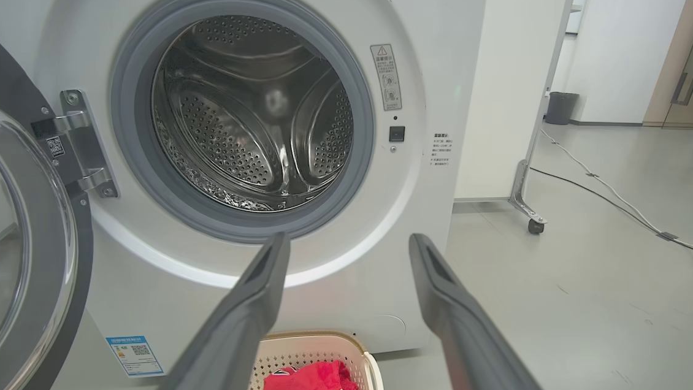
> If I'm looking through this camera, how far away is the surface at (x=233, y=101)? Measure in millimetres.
About 690mm.
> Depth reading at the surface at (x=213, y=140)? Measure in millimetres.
Roughly 727mm.
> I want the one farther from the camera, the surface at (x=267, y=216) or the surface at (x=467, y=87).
My answer is the surface at (x=267, y=216).
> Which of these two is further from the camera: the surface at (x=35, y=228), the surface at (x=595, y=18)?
The surface at (x=595, y=18) is more distant.
